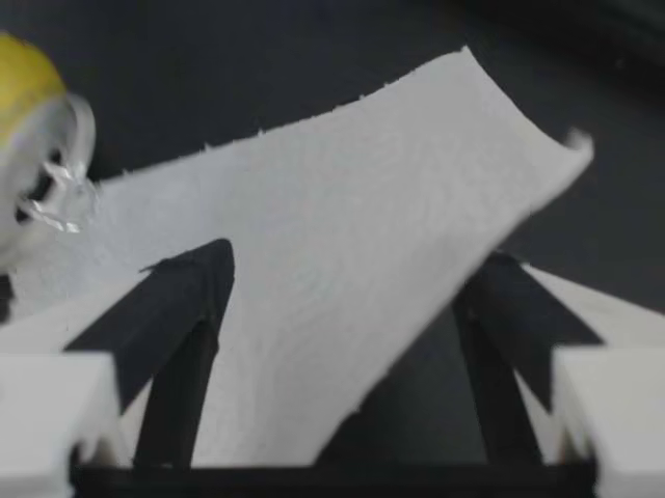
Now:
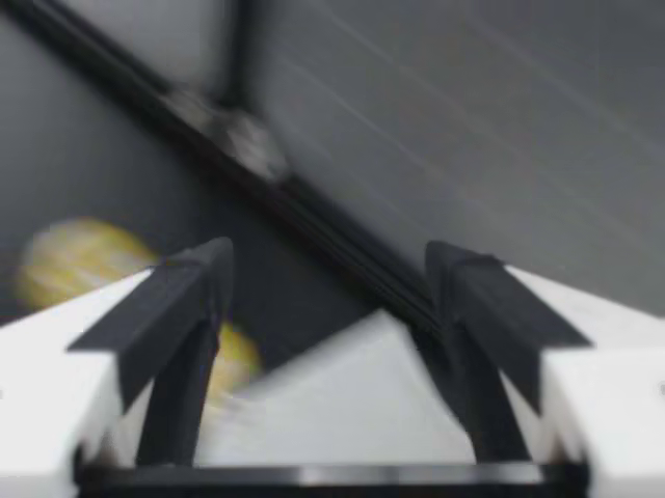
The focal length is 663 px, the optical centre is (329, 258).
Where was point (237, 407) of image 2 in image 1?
[156, 199]
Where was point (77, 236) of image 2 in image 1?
out of view
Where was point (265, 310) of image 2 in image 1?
[172, 22]
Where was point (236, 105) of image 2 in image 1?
out of view
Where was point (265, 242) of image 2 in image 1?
out of view
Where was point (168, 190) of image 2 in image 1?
out of view
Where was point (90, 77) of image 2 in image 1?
out of view
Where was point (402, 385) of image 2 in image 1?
[441, 95]
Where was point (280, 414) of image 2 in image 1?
[235, 193]
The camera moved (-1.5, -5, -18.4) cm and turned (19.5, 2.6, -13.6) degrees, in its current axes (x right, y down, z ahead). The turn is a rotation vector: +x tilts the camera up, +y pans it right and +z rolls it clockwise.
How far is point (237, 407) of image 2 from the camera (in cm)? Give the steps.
Same point in image 1: (156, 199)
Lens distortion: small
Corrected for the turn = (156, 199) rotated by (-19.5, -2.6, 13.6) degrees = (112, 382)
Parallax in x = 112 − 237 = -125 px
Pixels from centre = 112 − 329 = -217 px
Depth = (focal length × move right − pixels from centre × move ahead) / parallax = (663 × (-1.5) − (-217) × (-18.4)) / (-125) = (-994.5 − 3992.8) / (-125) = -4987.3 / (-125) = 39.9 cm
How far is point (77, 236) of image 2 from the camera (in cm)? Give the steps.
Same point in image 1: out of view, so can't triangulate
Depth by eye ≈ 42.0 cm
